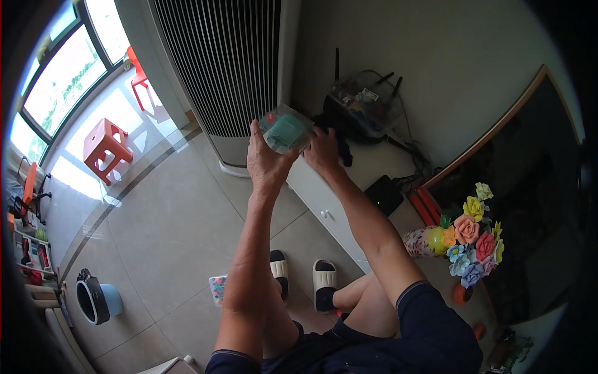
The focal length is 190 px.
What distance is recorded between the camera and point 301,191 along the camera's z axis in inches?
31.33

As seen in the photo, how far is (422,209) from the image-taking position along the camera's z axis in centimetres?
50.0

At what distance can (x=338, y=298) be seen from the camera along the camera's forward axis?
0.59 metres

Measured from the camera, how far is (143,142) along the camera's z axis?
1.81 m

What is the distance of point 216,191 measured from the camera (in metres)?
0.89

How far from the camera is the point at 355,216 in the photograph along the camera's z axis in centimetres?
39.3

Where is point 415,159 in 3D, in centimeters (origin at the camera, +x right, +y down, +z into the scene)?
(41.2, -9.7, 58.5)

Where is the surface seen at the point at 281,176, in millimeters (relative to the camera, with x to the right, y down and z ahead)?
(-33, -19, 344)

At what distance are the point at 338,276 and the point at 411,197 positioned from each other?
19.50 inches

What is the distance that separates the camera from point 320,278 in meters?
0.75

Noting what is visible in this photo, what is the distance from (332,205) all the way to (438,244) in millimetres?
381

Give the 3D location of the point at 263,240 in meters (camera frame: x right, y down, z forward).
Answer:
(-0.064, 0.096, 0.329)

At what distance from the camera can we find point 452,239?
0.872 ft

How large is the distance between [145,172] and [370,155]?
1.20m

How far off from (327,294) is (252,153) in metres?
0.68

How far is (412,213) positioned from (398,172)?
5.37 inches

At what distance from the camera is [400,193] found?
53.1 cm

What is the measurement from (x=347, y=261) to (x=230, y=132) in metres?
0.73
